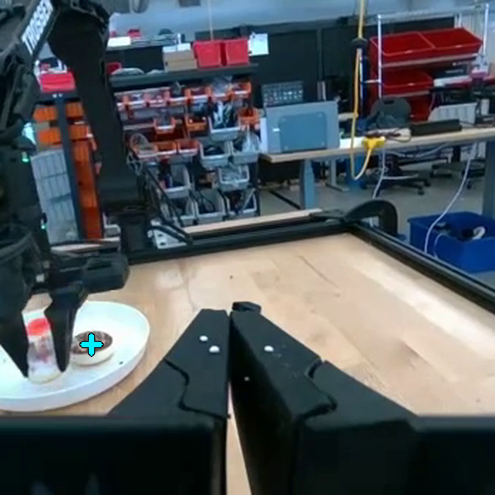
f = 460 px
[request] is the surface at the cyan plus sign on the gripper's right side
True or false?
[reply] False
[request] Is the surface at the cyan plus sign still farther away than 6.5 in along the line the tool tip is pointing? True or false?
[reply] True
